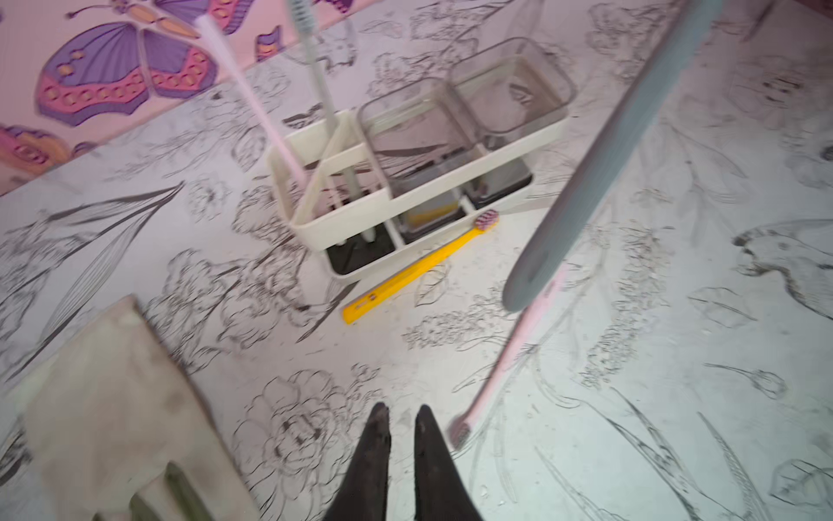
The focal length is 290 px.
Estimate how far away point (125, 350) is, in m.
0.28
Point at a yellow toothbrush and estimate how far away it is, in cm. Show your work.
Pixel: (386, 290)
Edges: (343, 318), (497, 213)
Apparent size = √((497 − 343)² + (318 − 213)²) = 186 px
Physical size ≈ 17.8 cm
Depth = focal length × physical size ÷ apparent size = 290 × 17.8 ÷ 186 = 27.8 cm
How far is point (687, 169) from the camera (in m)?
0.30
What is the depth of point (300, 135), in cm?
22.3
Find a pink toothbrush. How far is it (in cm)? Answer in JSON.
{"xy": [464, 424], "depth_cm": 24.1}
